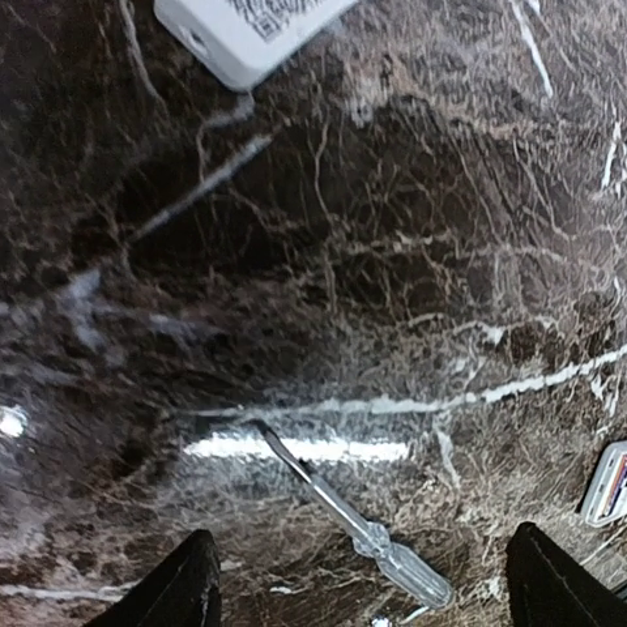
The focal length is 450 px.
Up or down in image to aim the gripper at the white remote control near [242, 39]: Up
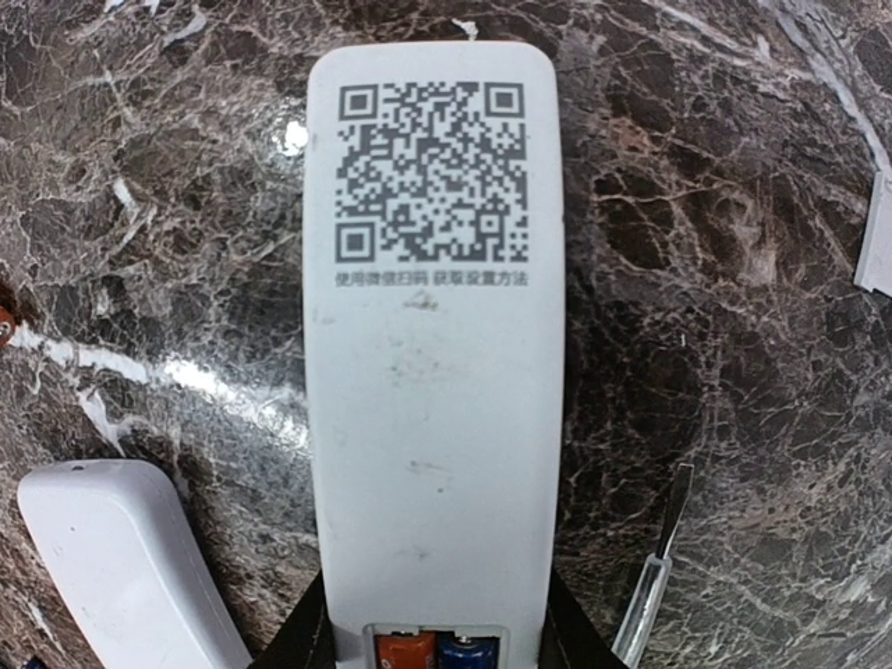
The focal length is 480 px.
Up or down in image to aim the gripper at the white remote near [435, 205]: Up
